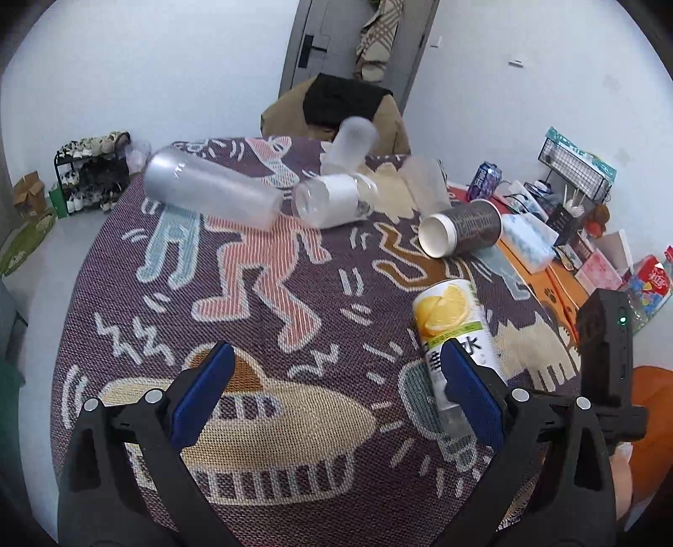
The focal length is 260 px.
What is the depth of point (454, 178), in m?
1.27
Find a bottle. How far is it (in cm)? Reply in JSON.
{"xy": [332, 200], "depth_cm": 30.9}
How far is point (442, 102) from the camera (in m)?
1.24
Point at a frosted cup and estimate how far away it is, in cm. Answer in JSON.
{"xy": [181, 179], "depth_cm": 26.8}
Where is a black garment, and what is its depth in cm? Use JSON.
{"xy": [332, 99], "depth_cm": 84.8}
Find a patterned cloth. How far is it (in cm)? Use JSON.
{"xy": [323, 443], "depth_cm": 16.7}
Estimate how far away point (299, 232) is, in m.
0.34
